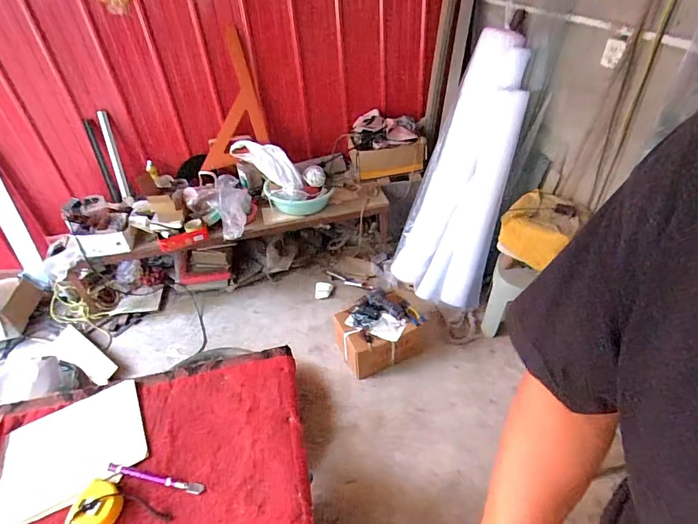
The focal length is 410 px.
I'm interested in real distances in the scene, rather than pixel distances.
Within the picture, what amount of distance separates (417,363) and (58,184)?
2.268 meters

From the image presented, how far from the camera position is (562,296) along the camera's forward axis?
1.239ft

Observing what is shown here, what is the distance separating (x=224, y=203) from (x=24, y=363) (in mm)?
1050

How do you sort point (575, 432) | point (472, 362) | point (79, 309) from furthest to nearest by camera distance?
1. point (79, 309)
2. point (472, 362)
3. point (575, 432)

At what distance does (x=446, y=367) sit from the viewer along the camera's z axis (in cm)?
175.9

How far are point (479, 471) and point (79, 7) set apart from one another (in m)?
2.708

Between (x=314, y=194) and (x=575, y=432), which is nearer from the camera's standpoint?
(x=575, y=432)

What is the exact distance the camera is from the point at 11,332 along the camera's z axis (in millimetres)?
2105

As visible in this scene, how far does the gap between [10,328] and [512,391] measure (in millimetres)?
2451

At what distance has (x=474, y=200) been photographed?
6.478 feet

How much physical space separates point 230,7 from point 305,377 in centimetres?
218.1

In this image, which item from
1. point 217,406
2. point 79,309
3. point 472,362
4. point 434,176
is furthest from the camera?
point 79,309

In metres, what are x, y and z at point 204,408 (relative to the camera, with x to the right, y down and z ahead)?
(-0.263, 0.266, 0.742)

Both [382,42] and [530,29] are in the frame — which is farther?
[382,42]

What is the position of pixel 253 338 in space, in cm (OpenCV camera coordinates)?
(-45.9, 36.9, 196.9)

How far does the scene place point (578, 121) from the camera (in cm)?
175.3

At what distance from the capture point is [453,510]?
4.330ft

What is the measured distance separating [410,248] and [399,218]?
0.368m

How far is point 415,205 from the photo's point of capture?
6.810ft

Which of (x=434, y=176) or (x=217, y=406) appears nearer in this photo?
(x=217, y=406)

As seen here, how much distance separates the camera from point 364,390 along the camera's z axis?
1.687m

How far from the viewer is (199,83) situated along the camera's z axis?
2231 mm

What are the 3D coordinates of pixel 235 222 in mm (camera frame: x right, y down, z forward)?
(-558, -193, 2010)
